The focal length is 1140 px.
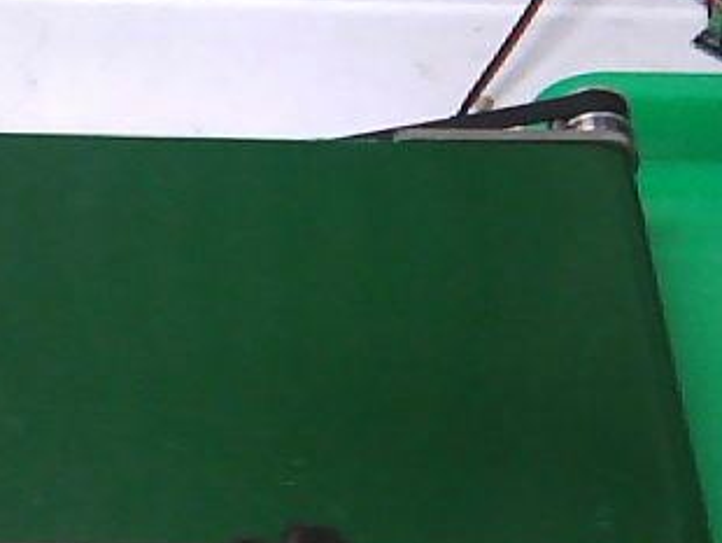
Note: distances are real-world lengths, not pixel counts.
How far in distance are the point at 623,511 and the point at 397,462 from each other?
58mm

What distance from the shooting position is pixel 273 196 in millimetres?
363

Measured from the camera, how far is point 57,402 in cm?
31.0

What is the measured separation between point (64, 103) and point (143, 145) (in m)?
0.12

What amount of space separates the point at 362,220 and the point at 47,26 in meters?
0.23

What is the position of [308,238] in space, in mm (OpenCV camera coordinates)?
(-16, -10, 353)

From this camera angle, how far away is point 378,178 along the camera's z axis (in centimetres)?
37.0

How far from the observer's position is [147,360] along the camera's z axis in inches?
12.63

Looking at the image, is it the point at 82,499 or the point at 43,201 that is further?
the point at 43,201

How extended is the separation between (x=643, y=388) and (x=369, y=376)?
7.6 centimetres

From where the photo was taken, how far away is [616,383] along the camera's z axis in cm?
32.4

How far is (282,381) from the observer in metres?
0.32

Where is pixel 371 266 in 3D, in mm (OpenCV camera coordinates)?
(3, -1, 347)

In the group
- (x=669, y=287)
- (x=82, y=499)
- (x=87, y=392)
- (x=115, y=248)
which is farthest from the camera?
(x=669, y=287)

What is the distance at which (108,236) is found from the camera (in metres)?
0.35

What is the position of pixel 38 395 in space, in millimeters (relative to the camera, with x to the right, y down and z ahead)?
(-89, 34, 311)

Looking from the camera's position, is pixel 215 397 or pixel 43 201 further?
pixel 43 201

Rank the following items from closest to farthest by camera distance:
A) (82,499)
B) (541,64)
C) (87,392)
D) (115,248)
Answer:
(82,499) < (87,392) < (115,248) < (541,64)

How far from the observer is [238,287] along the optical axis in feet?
1.11

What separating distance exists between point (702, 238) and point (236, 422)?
0.22 metres

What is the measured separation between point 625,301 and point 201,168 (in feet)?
0.45

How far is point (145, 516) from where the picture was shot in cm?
29.0

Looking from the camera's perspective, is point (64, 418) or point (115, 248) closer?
point (64, 418)
